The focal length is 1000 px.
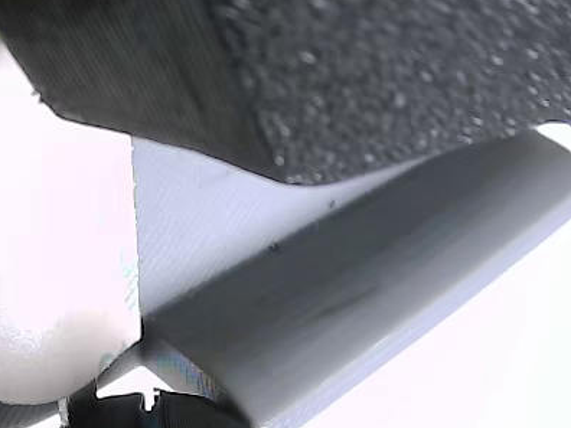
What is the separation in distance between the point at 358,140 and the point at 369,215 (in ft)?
0.25

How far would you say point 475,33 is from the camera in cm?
6.4

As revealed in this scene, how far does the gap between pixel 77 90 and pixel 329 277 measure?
0.221 feet

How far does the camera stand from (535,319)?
17.03 inches

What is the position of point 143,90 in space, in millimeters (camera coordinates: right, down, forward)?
(-10, -9, 69)

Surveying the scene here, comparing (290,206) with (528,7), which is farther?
(290,206)

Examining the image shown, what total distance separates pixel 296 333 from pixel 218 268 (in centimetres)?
1.4

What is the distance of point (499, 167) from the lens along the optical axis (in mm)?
163

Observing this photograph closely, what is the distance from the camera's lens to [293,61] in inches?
2.46

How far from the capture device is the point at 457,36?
6.4 cm

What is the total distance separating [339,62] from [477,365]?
35.1 cm

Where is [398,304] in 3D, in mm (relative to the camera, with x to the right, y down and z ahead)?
(15, 12, 133)

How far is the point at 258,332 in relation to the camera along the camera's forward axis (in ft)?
0.41

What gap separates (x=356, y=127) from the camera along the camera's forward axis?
0.07 metres

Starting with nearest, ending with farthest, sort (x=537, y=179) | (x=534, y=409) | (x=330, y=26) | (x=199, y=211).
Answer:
(x=330, y=26), (x=199, y=211), (x=537, y=179), (x=534, y=409)

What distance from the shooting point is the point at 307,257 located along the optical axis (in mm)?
136

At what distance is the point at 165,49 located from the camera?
0.208 ft

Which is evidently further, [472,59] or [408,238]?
[408,238]

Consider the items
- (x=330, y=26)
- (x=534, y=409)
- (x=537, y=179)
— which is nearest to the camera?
(x=330, y=26)

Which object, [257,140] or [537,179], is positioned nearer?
[257,140]

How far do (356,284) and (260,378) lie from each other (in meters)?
0.02

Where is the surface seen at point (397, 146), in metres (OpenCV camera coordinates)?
(0.008, -0.005, 0.073)
